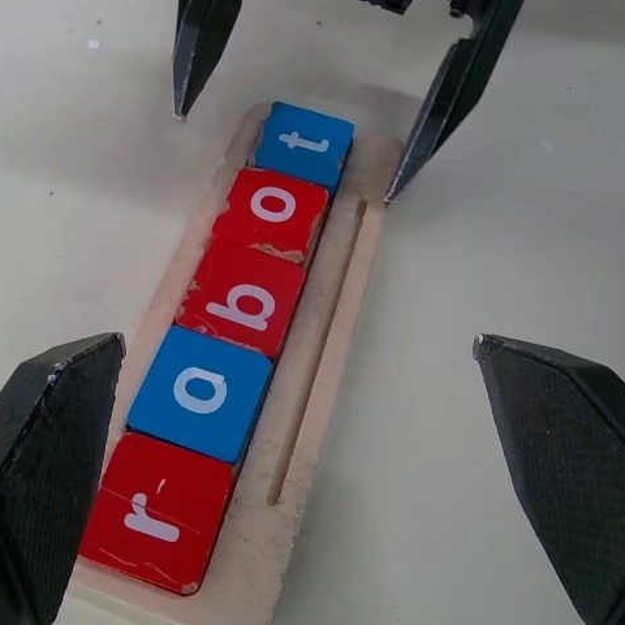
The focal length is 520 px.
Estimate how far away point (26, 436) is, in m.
0.063
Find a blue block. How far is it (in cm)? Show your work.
Position in the image: (203, 389)
Endpoints: (148, 374), (258, 413)
Size in the image = √((258 − 148)² + (413 − 374)²) = 117 px
Real size ≈ 3.1 cm
Depth = focal length × real size ÷ size in the image = 520 × 3.1 ÷ 117 = 13.8 cm
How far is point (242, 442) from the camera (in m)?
0.129
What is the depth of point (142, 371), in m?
0.141
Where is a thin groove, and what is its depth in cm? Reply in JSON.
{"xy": [289, 443], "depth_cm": 13.6}
